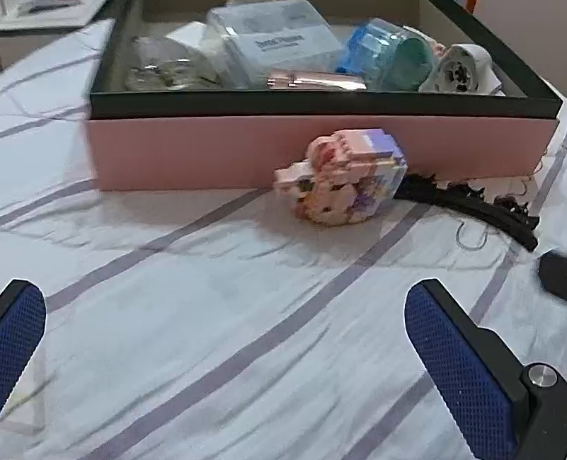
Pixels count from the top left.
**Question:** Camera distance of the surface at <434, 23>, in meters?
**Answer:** 0.361 m

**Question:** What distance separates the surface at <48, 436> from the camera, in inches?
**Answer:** 5.1 in

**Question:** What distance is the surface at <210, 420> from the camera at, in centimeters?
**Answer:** 14.8 cm

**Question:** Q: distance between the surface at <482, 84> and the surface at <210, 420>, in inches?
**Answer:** 10.4 in

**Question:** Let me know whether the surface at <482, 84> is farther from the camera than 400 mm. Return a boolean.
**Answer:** false

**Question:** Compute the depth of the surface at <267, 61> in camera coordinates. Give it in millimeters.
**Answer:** 243 mm

